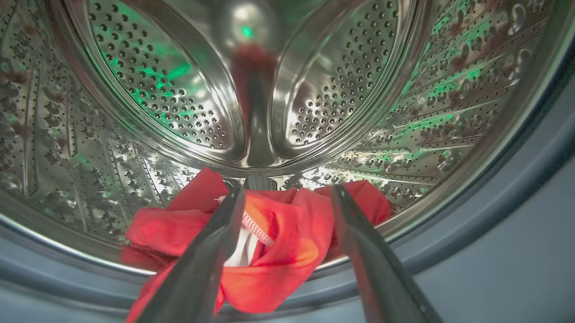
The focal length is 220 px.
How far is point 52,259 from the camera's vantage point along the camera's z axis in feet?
0.477

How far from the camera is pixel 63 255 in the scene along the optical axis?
147mm

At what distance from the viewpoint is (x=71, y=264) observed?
14.8 centimetres
